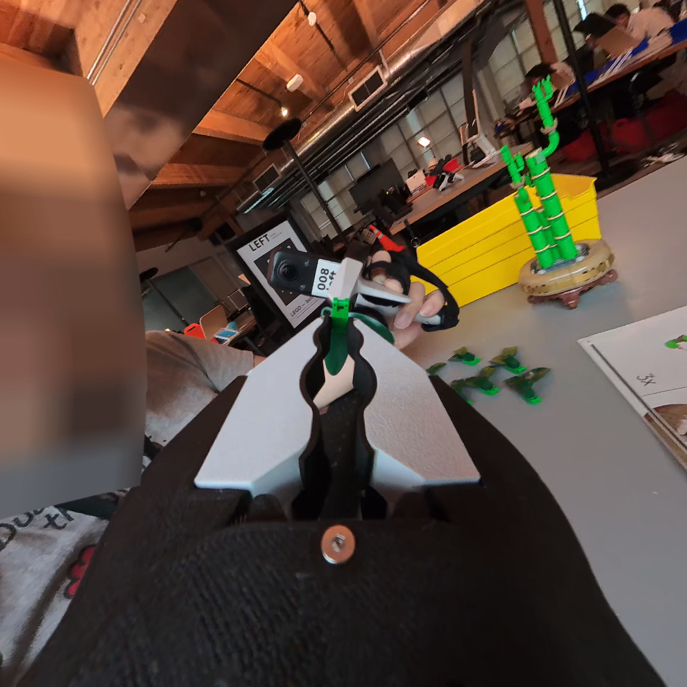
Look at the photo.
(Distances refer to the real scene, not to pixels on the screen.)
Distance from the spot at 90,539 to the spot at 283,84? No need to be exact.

663 cm

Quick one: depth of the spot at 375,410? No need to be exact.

8 cm

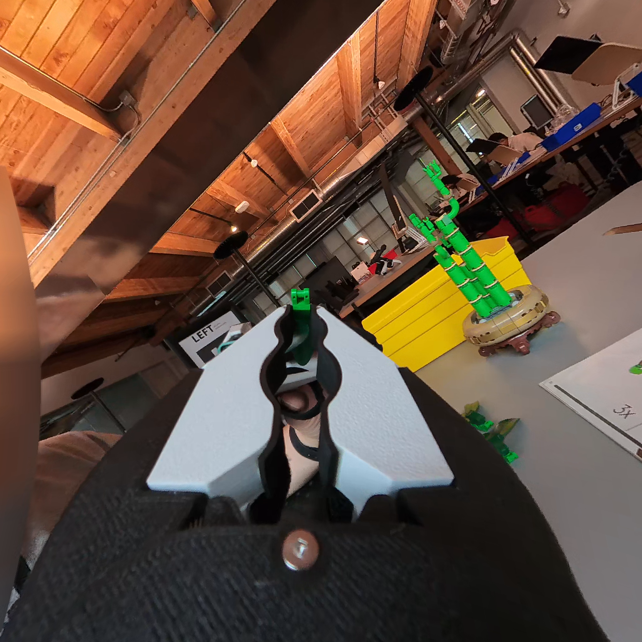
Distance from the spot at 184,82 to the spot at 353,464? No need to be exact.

361 cm

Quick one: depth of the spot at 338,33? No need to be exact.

254 cm

